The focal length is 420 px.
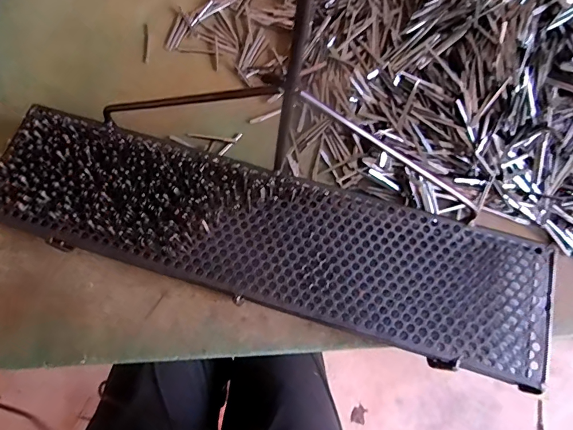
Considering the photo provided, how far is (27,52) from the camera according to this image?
0.555 m

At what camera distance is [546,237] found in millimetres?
539

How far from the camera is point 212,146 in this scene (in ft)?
1.749

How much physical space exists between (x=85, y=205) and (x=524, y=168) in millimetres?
503

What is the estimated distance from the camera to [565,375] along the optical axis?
1.076 metres

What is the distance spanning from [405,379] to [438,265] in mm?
659

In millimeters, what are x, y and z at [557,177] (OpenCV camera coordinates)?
(316, -46, 517)

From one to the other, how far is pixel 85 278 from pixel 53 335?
69 mm

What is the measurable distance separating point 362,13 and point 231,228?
340mm

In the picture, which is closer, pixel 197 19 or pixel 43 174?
pixel 43 174

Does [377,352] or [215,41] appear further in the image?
[377,352]

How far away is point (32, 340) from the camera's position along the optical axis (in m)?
0.450

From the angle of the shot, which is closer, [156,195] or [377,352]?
[156,195]

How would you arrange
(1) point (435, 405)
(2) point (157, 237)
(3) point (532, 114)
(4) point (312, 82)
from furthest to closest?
(1) point (435, 405), (4) point (312, 82), (3) point (532, 114), (2) point (157, 237)

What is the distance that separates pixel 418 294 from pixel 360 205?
107 mm

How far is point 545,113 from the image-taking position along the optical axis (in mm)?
499

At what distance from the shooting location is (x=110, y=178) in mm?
429

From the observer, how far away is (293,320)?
0.490 metres

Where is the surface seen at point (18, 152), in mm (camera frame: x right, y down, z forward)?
(-297, -70, 432)

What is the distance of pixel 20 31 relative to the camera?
55.9cm

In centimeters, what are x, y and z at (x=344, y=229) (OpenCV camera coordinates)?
(6.0, 1.5, 45.5)

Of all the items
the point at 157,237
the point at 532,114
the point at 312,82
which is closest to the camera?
the point at 157,237

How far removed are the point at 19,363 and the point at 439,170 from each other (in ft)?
1.739
